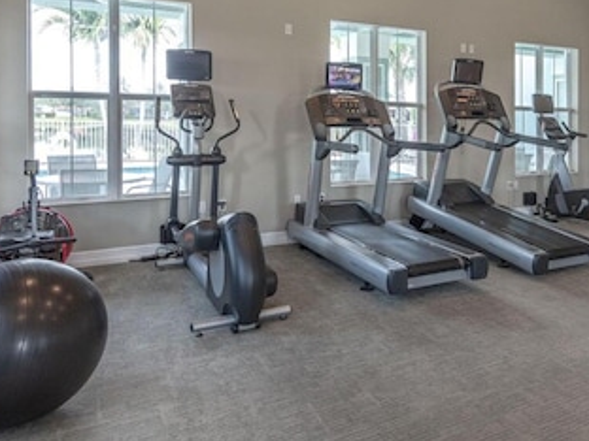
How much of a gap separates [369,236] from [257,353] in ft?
6.90

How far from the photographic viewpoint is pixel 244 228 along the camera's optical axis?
375 cm

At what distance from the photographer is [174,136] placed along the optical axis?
5.68 metres

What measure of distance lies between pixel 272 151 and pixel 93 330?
3.50 m

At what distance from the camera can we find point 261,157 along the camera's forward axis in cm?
602

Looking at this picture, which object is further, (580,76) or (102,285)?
(580,76)

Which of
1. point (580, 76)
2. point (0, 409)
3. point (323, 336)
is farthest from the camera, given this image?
point (580, 76)

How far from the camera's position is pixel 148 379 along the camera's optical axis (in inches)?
128

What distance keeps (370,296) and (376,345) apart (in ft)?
3.05

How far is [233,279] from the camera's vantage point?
12.4ft

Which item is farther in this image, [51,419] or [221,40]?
[221,40]

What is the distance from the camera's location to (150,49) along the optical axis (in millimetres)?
5586

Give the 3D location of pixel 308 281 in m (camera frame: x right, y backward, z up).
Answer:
(0.15, -4.86, -0.50)

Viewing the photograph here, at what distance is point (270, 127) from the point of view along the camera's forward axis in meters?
6.00

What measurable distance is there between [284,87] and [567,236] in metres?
3.32

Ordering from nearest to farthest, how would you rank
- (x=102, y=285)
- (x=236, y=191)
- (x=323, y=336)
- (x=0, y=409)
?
1. (x=0, y=409)
2. (x=323, y=336)
3. (x=102, y=285)
4. (x=236, y=191)

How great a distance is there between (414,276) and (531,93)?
4572 millimetres

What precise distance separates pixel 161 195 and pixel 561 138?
4788mm

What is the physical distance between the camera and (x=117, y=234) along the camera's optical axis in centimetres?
564

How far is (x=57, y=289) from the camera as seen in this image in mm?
2811

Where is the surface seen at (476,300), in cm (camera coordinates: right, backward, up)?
(142, -420, -62)

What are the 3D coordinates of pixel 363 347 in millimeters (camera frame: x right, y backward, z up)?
(445, -3493, -771)

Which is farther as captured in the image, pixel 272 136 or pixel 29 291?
pixel 272 136
